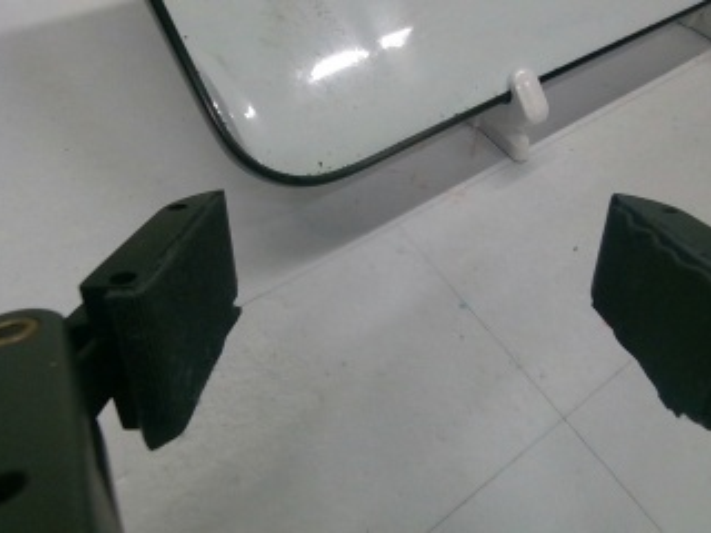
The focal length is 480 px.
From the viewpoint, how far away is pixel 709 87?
0.816 ft

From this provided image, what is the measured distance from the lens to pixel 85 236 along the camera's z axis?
19.0 centimetres

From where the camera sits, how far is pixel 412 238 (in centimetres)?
19.1

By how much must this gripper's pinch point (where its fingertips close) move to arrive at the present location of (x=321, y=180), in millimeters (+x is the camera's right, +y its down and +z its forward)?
(-23, -25, 60)

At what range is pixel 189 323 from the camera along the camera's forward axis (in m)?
0.087

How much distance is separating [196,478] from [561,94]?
0.775 feet

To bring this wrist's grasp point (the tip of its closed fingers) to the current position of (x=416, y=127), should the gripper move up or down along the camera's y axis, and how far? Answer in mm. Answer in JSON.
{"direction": "up", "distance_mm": 47}

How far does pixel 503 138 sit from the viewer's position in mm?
213

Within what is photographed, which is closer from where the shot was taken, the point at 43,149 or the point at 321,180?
the point at 321,180

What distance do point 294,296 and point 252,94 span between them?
7.0 cm

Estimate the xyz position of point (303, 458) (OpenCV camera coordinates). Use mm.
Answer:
(-15, 58, 146)

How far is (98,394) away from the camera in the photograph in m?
0.076

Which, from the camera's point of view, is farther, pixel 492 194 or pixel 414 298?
pixel 492 194

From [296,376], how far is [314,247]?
0.170 ft

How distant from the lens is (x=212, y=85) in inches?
5.97

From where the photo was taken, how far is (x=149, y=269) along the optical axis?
0.078m

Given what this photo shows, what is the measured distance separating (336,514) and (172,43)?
146 mm

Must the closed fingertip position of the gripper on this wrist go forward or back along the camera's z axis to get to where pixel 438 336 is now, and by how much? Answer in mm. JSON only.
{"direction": "forward", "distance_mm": 61}

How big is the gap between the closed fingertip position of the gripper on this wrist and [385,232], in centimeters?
8.6

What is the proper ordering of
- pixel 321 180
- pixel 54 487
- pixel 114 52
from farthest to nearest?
pixel 114 52
pixel 321 180
pixel 54 487

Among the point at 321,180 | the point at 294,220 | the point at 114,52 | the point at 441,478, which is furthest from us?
the point at 114,52

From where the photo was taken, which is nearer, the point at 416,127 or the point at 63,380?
the point at 63,380

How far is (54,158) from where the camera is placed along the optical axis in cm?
21.2

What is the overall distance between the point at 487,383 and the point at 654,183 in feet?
0.425

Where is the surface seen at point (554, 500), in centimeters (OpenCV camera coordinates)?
(5.9, 7.0, 13.9)

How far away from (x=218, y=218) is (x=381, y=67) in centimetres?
10.1

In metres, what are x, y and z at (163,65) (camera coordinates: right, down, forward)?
(-0.096, -0.101, 0.247)
